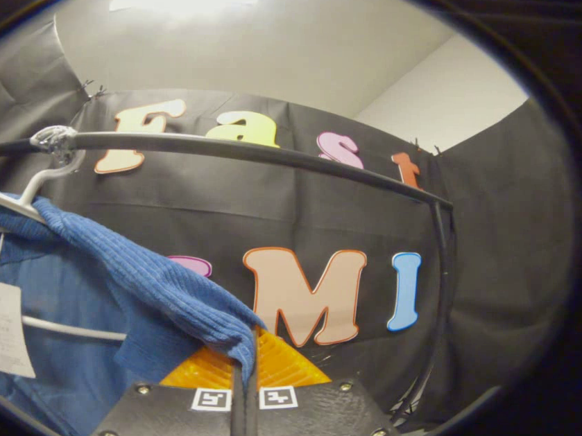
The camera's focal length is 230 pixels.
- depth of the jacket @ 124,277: 3.7 in
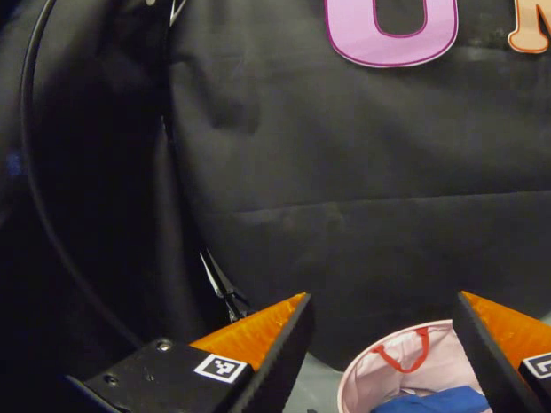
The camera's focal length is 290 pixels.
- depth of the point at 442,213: 19.1 in
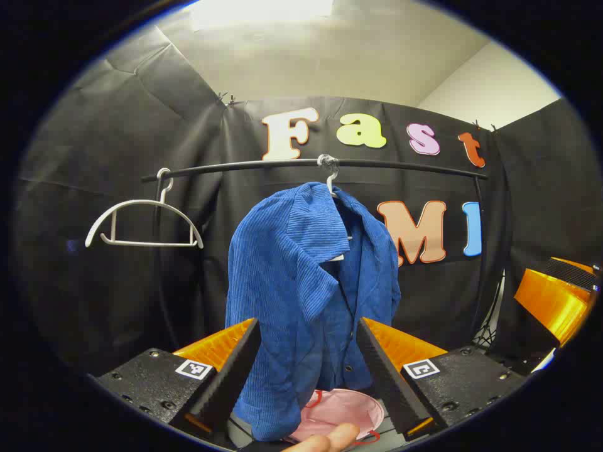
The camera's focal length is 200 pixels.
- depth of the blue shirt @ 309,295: 9.2 in
